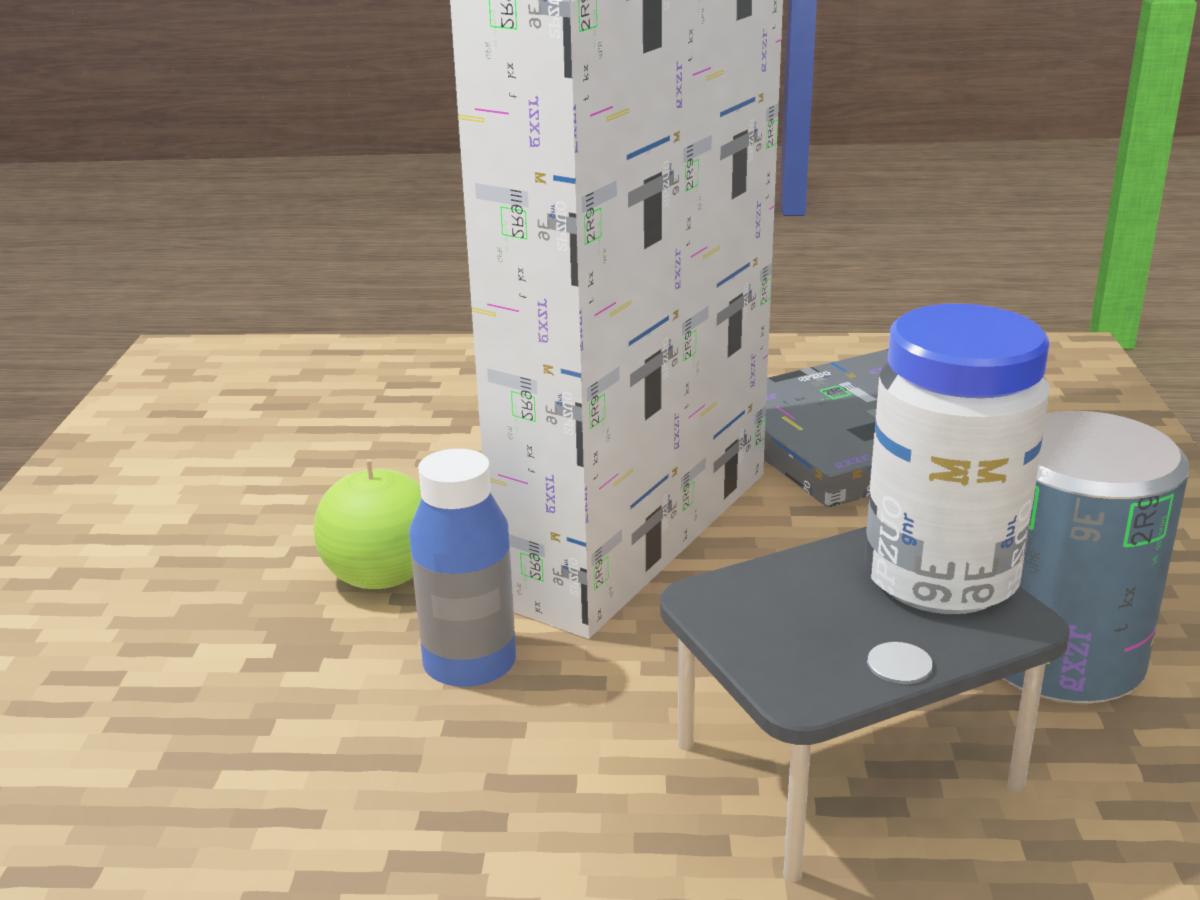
what is distance of the bottle seen at (x=462, y=572) to the camera about 570 mm
Can you tell me whether pixel (x=855, y=93) or the can seen at (x=1102, y=548) is closer to the camera? the can seen at (x=1102, y=548)
Need depth of the jar seen at (x=956, y=456) from the camera. about 470 mm
camera to the coin seen at (x=900, y=663) distance pls about 477 mm
I'd like the distance from the camera to pixel (x=713, y=667). about 485 mm
Measure the bottle seen at (x=462, y=572) to the coin seen at (x=900, y=663), straight line. about 192 mm
how far past pixel (x=467, y=813) is pixel (x=289, y=519), depth-wise about 208 mm
Quick one: pixel (x=68, y=562) nearer the lens than pixel (x=792, y=179)? yes
